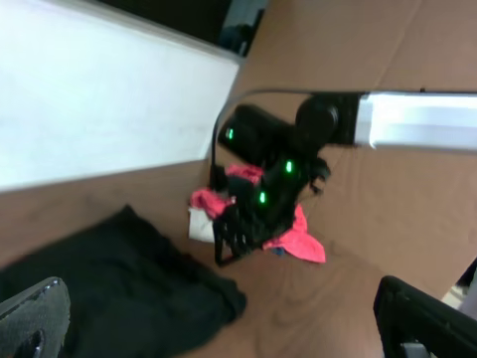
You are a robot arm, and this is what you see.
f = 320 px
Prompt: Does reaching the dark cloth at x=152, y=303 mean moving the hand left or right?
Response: left

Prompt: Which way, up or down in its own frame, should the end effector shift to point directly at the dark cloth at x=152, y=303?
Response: down

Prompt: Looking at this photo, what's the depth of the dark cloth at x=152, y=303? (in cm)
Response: 49.0

